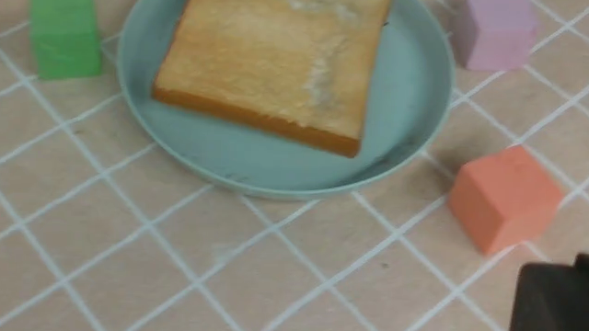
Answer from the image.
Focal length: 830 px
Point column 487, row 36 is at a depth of 473 millimetres.
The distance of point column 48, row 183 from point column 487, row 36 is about 254 millimetres.
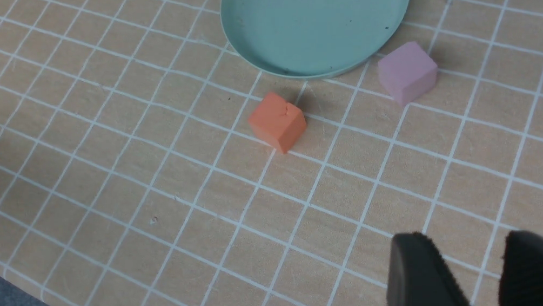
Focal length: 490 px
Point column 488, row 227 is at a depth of 386 millimetres.
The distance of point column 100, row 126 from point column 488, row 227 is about 382 millimetres.
